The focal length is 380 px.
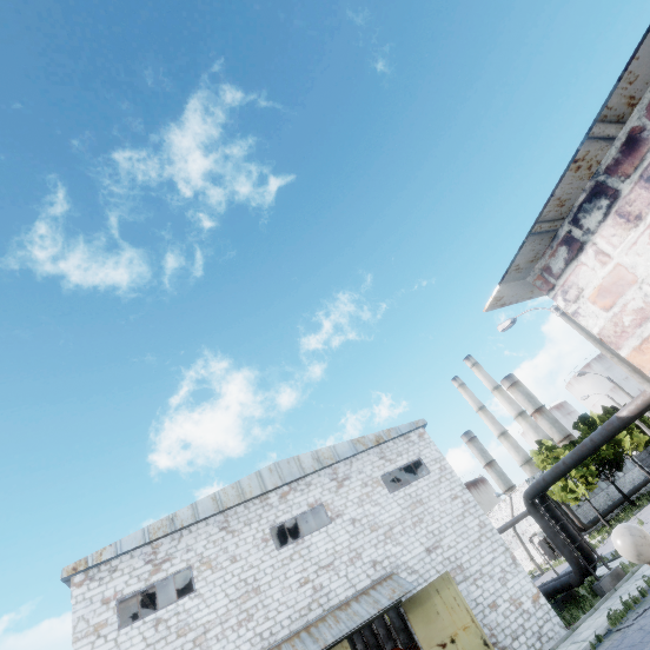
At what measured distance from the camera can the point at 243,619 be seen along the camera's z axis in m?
15.8

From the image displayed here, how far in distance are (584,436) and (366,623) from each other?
39.3 meters

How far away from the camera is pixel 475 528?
19748mm

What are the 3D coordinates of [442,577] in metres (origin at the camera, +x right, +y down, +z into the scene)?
(5.02, 10.69, 16.27)

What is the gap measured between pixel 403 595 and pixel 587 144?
18453mm

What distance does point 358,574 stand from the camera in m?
17.5

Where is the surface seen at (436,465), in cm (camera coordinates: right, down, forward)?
(649, 810, 2193)

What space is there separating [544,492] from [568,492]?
23202 millimetres

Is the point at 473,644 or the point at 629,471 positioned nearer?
the point at 473,644

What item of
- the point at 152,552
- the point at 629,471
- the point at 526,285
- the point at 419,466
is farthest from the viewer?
the point at 629,471

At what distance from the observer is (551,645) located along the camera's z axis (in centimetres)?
1667

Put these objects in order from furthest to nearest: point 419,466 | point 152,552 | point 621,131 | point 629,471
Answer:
point 629,471 > point 419,466 > point 152,552 > point 621,131

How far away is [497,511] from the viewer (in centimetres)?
5226

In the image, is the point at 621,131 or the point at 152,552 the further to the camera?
the point at 152,552

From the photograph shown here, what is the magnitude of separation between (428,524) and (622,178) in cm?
2104

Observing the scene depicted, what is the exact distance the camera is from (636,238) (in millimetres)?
1980

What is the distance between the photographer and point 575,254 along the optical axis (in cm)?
228

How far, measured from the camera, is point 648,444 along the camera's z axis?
55685 mm

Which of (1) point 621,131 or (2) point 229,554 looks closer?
(1) point 621,131

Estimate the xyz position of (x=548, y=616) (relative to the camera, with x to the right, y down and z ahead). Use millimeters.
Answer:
(10242, 13282, 17436)

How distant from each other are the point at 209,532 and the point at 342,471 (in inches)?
281

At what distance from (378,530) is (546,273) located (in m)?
19.6

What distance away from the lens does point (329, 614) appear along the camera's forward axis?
1621cm
